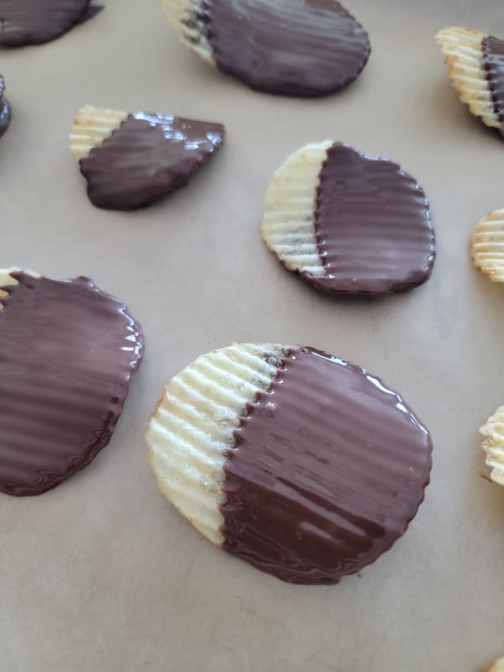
Looking at this photo, what's the depth of the round chip located at 290,459 (cm)?
=> 20.7 cm
Estimate the distance between the camera and pixel 159,194. (in cm)
=> 25.9 cm
Camera-to-pixel 81,420 range (cm)?
=> 22.2 cm
How far is pixel 428,297 from where the picture was taken (cm)?
=> 24.7 cm
Estimate how far from the lens pixel 120,177 is. (in cm)
=> 26.1 cm
dist pixel 81,420 to the round chip located at 290,459 (cm)?
=> 4.8 cm
How distant is pixel 428,297 from pixel 159,194 (cm)?
=> 7.3 cm
